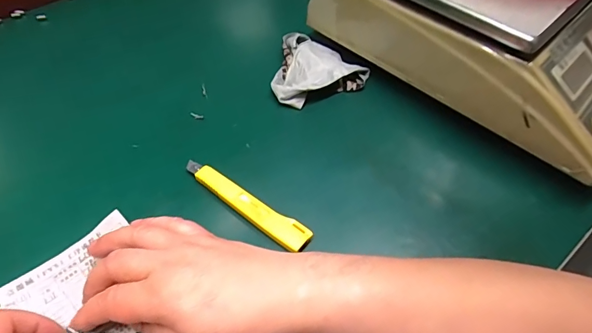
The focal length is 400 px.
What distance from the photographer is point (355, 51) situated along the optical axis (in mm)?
430

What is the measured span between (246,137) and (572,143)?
0.28 m

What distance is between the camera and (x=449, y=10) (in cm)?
33.0

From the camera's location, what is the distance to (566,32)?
1.147 ft

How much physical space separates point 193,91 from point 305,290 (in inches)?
10.61

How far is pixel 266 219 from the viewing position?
1.033 ft

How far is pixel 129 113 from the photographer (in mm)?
406

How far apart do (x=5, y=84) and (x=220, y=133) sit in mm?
254

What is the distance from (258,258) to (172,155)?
0.540 feet

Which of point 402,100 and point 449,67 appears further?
point 402,100

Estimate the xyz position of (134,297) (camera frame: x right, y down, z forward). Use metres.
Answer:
(-0.095, 0.077, 0.235)

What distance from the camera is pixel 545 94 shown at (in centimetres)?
31.3

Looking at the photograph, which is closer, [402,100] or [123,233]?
[123,233]

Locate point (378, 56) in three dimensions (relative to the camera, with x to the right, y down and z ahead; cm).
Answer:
(8.5, -11.3, 41.0)

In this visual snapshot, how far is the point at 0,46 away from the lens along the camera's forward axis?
47.0 centimetres

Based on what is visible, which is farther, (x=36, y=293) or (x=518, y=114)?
(x=518, y=114)

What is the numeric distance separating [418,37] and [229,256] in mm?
254

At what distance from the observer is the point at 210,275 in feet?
0.78

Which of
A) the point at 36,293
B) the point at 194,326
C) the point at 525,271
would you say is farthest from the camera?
the point at 36,293

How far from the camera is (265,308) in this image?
22.9 cm

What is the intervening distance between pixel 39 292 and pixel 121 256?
8.2 centimetres

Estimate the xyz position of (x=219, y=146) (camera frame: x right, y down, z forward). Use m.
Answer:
(-0.072, -0.019, 0.376)

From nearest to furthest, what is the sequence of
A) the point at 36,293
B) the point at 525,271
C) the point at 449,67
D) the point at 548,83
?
the point at 525,271 < the point at 36,293 < the point at 548,83 < the point at 449,67
